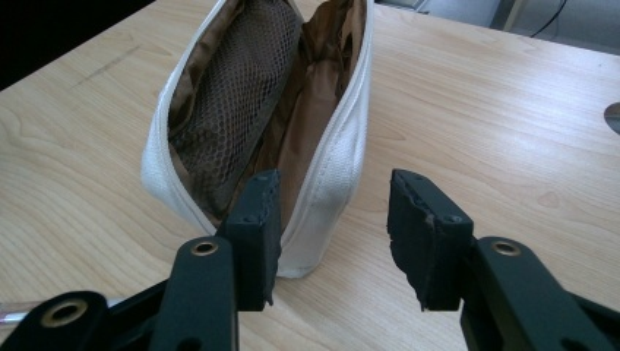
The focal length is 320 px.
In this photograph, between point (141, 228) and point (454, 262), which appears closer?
point (454, 262)

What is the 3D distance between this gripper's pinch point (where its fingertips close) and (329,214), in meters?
0.014

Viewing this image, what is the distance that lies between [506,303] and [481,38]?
0.341m

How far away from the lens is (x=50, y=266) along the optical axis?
0.216 meters

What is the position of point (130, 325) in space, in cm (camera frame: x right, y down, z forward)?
(-3.5, 2.9, 6.2)

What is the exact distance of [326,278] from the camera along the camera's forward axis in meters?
0.194

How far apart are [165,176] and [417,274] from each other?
109 mm

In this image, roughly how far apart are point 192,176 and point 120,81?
0.815 feet

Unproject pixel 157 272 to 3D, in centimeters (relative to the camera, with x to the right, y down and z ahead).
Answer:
(-9.9, 6.4, 20.7)

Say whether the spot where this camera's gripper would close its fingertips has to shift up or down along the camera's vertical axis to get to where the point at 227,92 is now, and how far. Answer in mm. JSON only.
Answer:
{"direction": "up", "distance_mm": 53}

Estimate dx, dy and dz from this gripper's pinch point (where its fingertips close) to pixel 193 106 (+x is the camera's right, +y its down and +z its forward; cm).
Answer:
(-6.8, -4.2, 5.1)

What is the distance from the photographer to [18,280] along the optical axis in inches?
8.40

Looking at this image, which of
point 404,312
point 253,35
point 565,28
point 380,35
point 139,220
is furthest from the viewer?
point 565,28

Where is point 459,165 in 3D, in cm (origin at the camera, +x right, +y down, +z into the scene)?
(11.1, -0.7, 23.3)

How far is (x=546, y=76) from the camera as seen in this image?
0.279 m

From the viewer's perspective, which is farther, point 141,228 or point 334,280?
point 141,228

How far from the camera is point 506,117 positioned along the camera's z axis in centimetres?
25.6

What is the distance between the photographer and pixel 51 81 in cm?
35.0

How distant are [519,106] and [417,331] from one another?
204mm

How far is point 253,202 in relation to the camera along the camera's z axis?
0.085m

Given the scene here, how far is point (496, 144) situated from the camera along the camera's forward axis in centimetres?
24.1

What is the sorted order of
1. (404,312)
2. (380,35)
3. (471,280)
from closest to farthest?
1. (471,280)
2. (404,312)
3. (380,35)

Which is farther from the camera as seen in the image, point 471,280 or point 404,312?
point 404,312

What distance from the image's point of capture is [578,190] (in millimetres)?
212

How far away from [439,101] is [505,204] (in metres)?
0.105

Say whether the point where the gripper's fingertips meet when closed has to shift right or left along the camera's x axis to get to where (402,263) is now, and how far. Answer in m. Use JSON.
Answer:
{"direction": "right", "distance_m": 0.017}

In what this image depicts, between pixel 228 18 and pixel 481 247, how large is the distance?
0.601 ft
